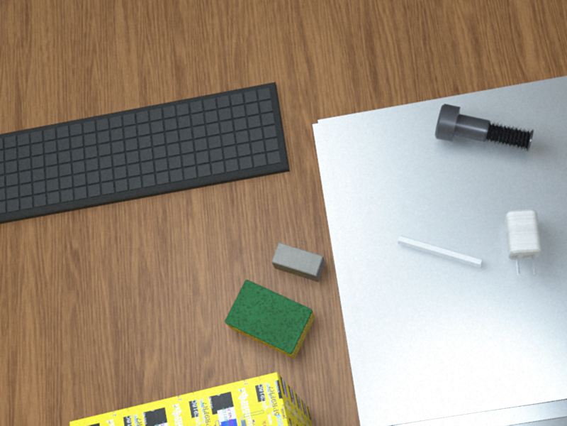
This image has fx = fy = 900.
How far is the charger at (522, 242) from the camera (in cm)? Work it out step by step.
Physical span ≈ 2.5 cm
Endpoints: (507, 244), (539, 240)
Apparent span = √((539 − 507)² + (244 − 240)²) = 32 px
Depth = focal length × physical span ÷ apparent span = 900 × 2.5 ÷ 32 = 70.3 cm
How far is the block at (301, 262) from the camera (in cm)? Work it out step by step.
Physical span ≈ 6.3 cm
Endpoints: (274, 254), (322, 269)
Apparent span = √((322 − 274)² + (269 − 254)²) = 50 px
Depth = focal length × physical span ÷ apparent span = 900 × 6.3 ÷ 50 = 113.4 cm
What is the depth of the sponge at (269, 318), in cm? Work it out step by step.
Physical span ≈ 9.7 cm
Endpoints: (234, 301), (305, 335)
Apparent span = √((305 − 234)² + (335 − 301)²) = 79 px
Depth = focal length × physical span ÷ apparent span = 900 × 9.7 ÷ 79 = 110.5 cm
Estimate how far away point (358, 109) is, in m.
1.22
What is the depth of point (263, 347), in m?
1.13
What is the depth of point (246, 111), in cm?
122.1
